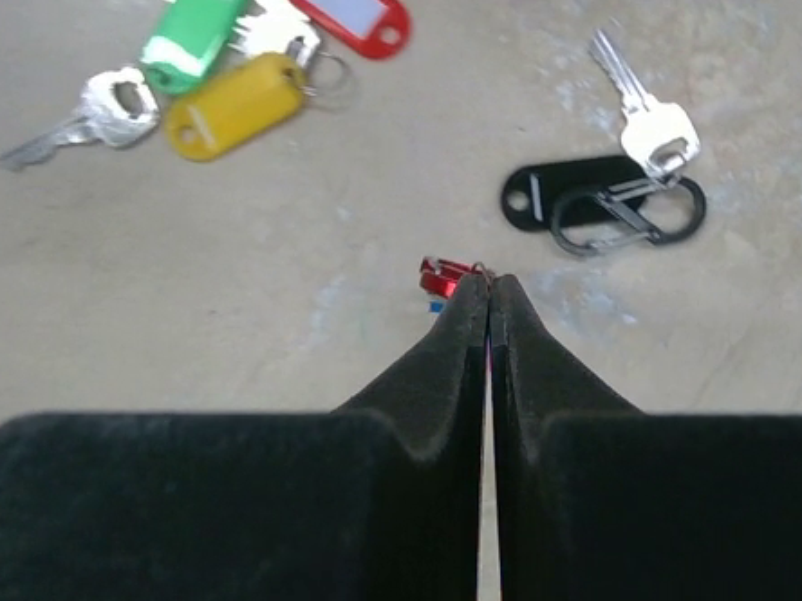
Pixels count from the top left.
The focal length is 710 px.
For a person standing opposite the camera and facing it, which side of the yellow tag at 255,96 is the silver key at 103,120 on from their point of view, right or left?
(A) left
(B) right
B
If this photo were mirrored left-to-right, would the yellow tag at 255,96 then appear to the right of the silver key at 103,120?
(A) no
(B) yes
A
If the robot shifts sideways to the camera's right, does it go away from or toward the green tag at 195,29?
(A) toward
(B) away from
B
